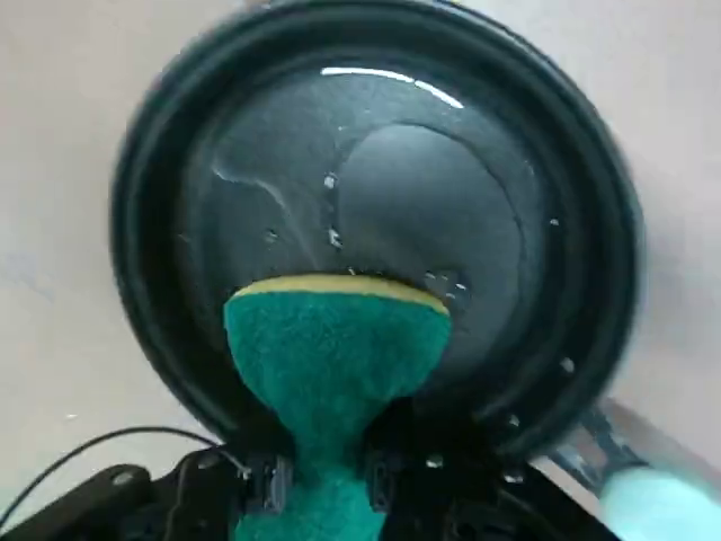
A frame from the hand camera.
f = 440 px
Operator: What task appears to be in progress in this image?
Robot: The gripper appears to be cleaning cookware with a sponge.
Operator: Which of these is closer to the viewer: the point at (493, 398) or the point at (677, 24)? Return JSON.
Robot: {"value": "point at (677, 24)"}
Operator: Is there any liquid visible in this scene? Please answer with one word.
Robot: Yes
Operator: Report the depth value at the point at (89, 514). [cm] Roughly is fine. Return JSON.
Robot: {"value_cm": 8}
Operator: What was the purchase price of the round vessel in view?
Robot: The purchase price cannot be determined from the photo.
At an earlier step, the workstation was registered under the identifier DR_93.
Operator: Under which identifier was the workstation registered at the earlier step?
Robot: DR_93
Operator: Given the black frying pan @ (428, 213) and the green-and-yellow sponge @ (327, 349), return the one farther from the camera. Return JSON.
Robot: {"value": "black frying pan"}
